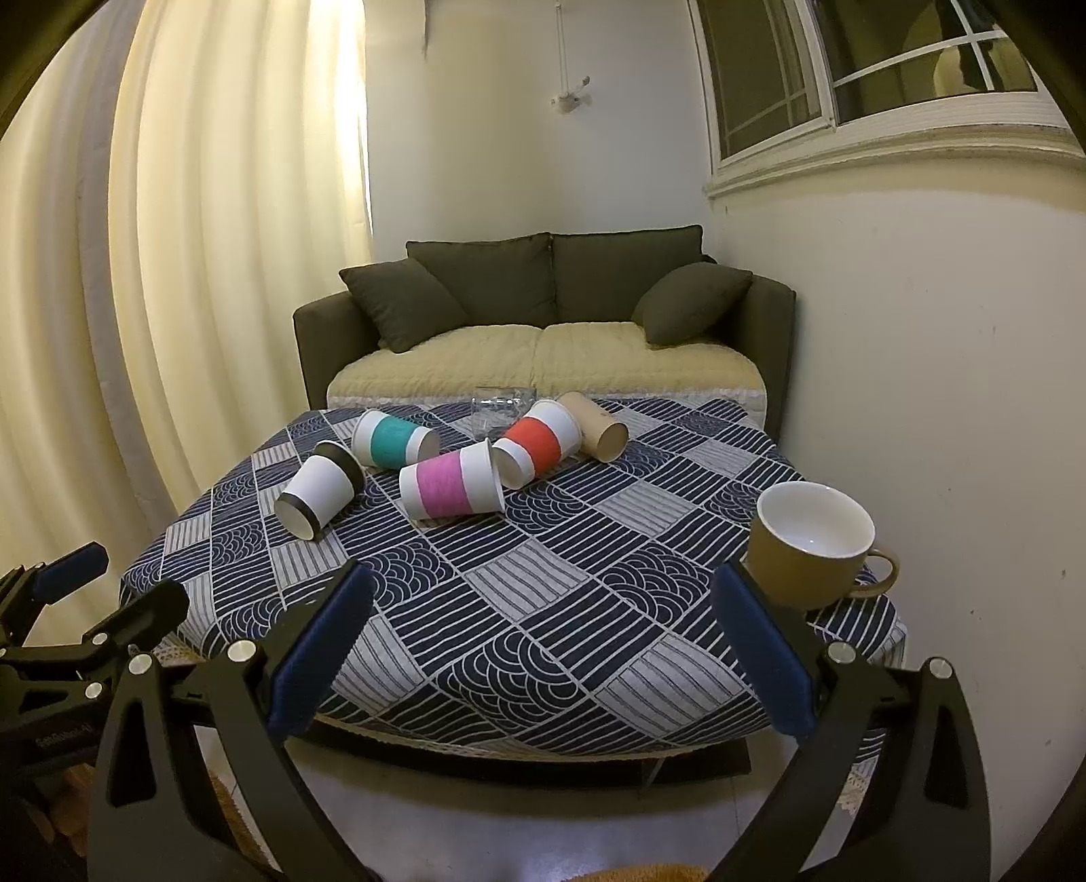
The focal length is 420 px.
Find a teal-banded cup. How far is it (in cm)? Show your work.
Location: (386, 442)
Edges: (387, 468), (404, 420)
Size in the image = √((404 − 387)² + (468 − 420)²) = 51 px
True size ≈ 6.1 cm
Distance from the camera = focal length × true size / size in the image = 420 × 6.1 / 51 = 50.2 cm
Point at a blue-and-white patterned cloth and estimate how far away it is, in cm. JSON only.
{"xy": [556, 629], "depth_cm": 27.3}
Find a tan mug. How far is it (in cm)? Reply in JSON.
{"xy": [812, 537], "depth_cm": 27.4}
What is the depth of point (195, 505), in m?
0.436
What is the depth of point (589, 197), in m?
1.375
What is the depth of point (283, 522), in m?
0.374
